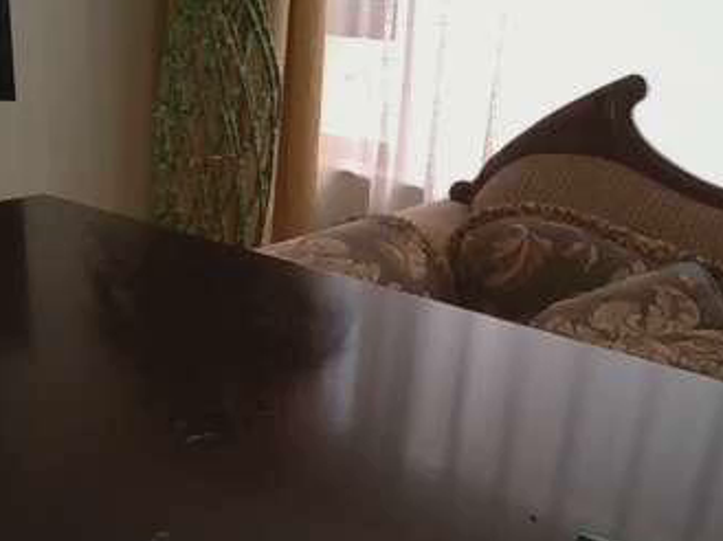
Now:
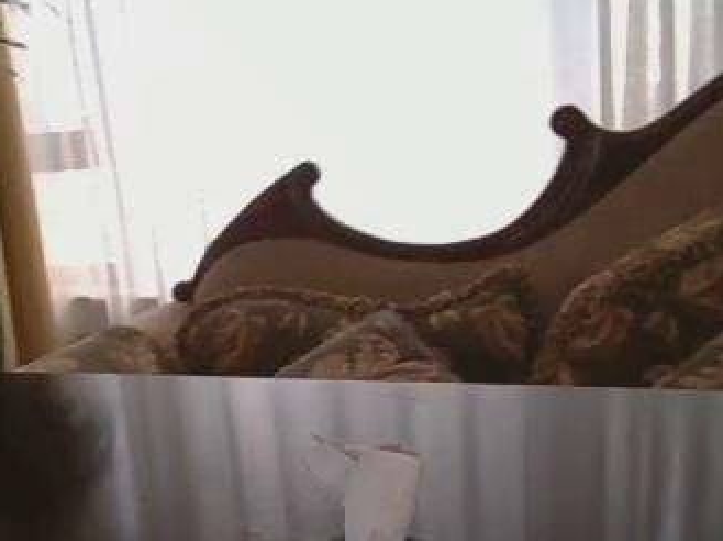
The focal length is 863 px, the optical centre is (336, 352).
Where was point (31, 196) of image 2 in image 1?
[320, 58]
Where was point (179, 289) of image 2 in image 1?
[457, 188]
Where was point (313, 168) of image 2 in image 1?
[640, 83]
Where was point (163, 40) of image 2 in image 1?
out of view
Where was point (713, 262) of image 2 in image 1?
out of view
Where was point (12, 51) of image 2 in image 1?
out of view
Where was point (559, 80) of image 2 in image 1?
out of view
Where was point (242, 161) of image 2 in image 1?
[550, 60]
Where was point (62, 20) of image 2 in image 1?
out of view
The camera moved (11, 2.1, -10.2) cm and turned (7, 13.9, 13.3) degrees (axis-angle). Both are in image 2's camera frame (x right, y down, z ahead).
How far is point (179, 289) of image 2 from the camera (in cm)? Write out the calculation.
Same point in image 1: (457, 188)
Lens distortion: small
With the camera's turn undone = (457, 188) rotated by (-7, -13.9, -13.3) degrees = (220, 296)
Parallax in x = 220 − 179 = 41 px
Pixels from centre = 220 − 336 = -116 px
Depth = (focal length × move right − pixels from centre × move ahead) ÷ parallax = (863 × 11 − (-116) × (-10.2)) ÷ 41 = (9493 − 1183.2) ÷ 41 = 8309.8 ÷ 41 = 202.7 cm
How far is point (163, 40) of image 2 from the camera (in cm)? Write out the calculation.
Same point in image 1: out of view, so can't triangulate
Estimated depth ≈ 248.6 cm
